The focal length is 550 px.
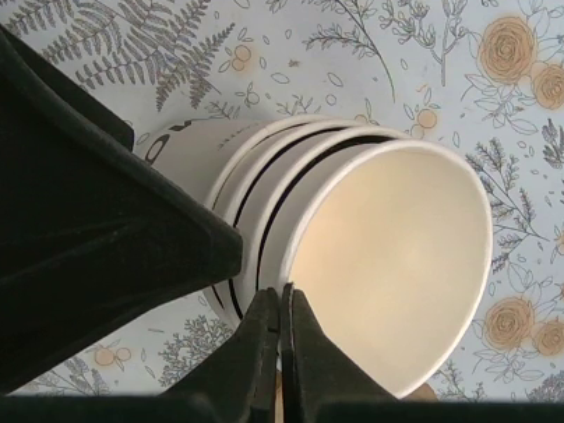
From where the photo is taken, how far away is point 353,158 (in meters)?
0.149

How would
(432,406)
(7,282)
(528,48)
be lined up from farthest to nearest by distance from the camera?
1. (528,48)
2. (7,282)
3. (432,406)

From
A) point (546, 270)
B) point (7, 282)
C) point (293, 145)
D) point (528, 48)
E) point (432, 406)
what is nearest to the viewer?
point (432, 406)

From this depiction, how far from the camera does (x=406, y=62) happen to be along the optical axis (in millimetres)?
322

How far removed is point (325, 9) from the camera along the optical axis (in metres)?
0.305

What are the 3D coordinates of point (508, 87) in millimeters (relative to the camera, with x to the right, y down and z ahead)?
(141, -77, 340)

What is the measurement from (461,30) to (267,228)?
0.233 m

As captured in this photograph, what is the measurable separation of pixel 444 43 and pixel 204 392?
29.6 centimetres

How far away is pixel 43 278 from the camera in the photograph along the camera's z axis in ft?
0.376

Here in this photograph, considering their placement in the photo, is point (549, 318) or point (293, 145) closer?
point (293, 145)

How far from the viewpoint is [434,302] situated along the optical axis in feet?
0.633

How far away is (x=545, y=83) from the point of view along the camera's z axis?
1.131 ft

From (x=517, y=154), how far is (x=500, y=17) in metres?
0.085

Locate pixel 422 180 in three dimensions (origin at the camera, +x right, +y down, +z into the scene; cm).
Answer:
(4.5, -1.0, 17.6)

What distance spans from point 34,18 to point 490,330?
336mm

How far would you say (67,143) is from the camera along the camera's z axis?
106mm

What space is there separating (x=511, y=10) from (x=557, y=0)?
0.032 metres

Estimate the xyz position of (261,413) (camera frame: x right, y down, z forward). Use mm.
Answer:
(-3, 26, 70)

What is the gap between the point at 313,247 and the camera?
0.192 meters

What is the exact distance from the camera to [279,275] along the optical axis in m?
0.143

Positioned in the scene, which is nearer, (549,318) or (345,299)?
(345,299)

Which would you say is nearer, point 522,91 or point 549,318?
point 522,91

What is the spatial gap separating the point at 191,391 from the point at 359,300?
12.4 centimetres
